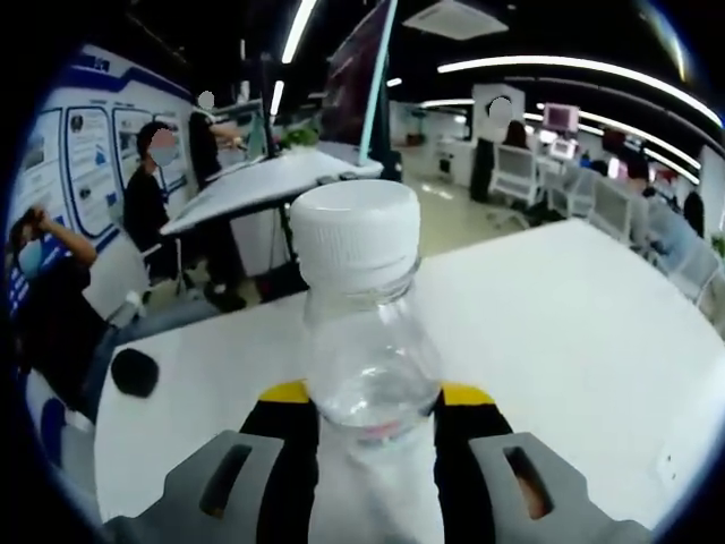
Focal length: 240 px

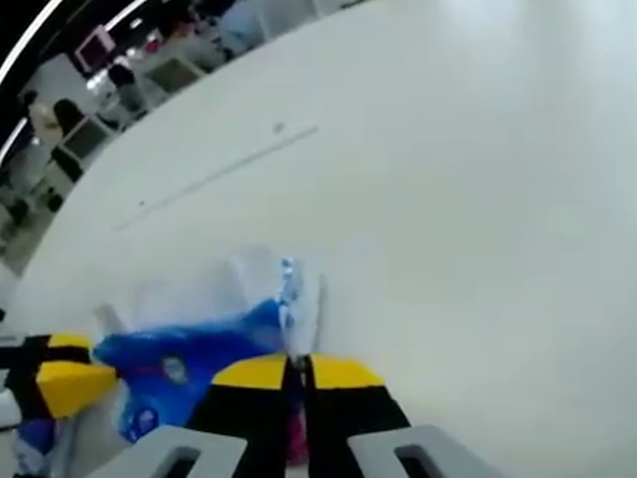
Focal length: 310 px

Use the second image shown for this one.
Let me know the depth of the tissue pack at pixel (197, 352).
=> The tissue pack at pixel (197, 352) sits 13.8 centimetres from the camera.
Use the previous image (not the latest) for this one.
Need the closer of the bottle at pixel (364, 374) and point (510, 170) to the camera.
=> Of the bottle at pixel (364, 374) and point (510, 170), nearest the camera position is the bottle at pixel (364, 374).
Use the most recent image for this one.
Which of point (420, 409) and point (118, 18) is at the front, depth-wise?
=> Comparing point (420, 409) with point (118, 18), the nearer to the camera is point (420, 409).
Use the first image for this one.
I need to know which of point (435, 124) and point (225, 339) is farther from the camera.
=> Of point (435, 124) and point (225, 339), the more distant from the viewpoint is point (435, 124).
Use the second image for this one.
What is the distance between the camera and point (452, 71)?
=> Point (452, 71) is at a depth of 25.7 centimetres.
